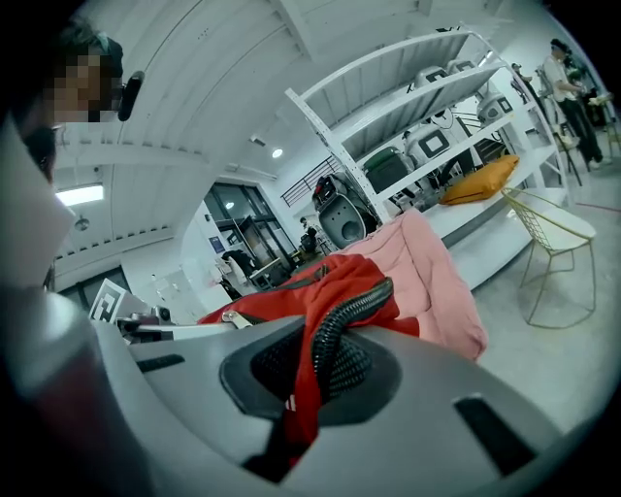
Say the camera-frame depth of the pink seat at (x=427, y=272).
58 centimeters
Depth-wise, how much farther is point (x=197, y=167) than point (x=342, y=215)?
54 centimeters
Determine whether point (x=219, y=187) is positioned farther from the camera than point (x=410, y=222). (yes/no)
yes
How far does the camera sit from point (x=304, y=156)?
595 centimeters
